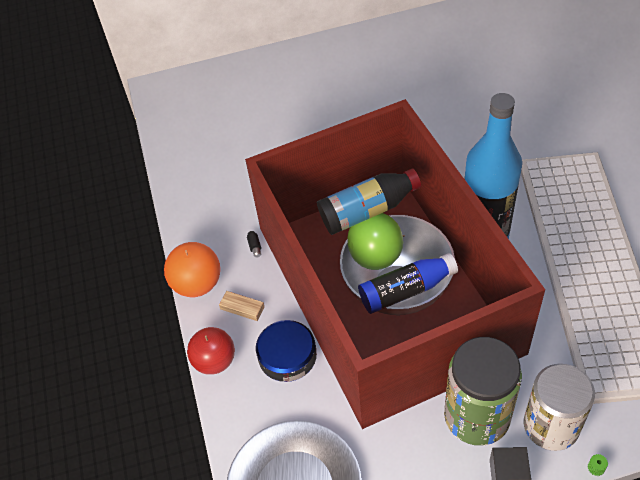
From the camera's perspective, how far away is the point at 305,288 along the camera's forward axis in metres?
1.143

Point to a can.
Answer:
[286,350]

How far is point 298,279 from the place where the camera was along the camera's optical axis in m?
1.172

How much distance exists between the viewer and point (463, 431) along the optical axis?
3.580 feet

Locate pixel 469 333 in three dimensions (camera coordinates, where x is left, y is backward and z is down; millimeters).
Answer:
(-188, -1056, 117)

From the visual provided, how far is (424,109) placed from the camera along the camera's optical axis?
4.877 ft

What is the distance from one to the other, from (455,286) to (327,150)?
0.918 ft

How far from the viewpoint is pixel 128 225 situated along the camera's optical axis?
90.42 inches

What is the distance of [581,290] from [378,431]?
0.364 m

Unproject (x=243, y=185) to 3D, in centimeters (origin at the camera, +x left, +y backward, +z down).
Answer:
(12.8, -141.3, -9.1)

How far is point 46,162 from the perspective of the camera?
2.458 meters

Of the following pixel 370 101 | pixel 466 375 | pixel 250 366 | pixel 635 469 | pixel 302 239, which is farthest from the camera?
pixel 370 101

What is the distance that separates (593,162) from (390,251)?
1.349 ft

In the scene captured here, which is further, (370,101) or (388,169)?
(370,101)

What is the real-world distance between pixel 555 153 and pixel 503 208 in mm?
272

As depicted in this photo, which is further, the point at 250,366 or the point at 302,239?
the point at 302,239

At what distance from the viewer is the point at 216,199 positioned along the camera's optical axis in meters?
1.400

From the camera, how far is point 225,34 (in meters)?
1.573
